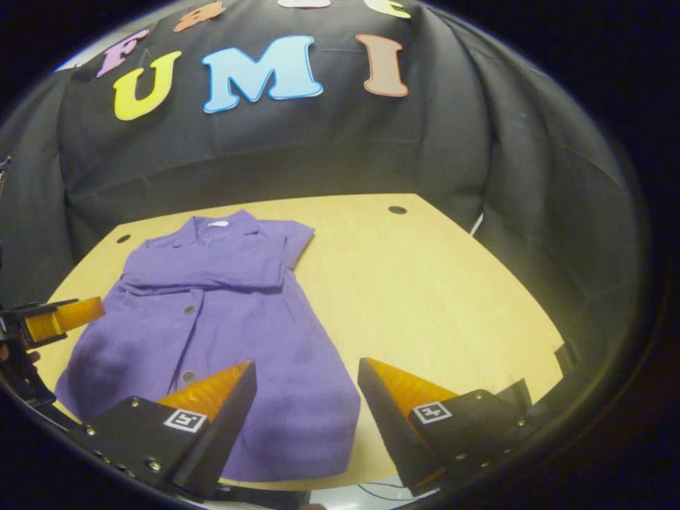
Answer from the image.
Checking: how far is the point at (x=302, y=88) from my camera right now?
about 48.4 centimetres

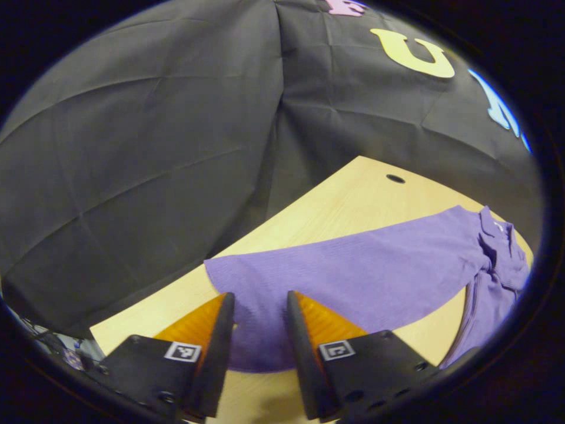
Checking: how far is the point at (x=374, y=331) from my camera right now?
about 11.4 centimetres

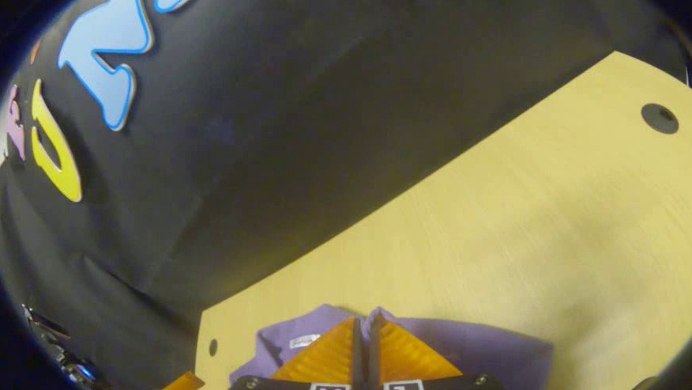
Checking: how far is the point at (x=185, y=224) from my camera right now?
about 35.4 centimetres

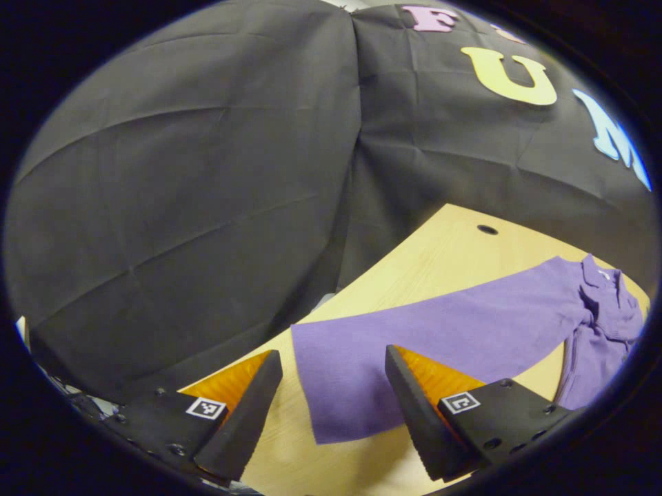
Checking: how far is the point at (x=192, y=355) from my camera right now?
about 59.3 centimetres

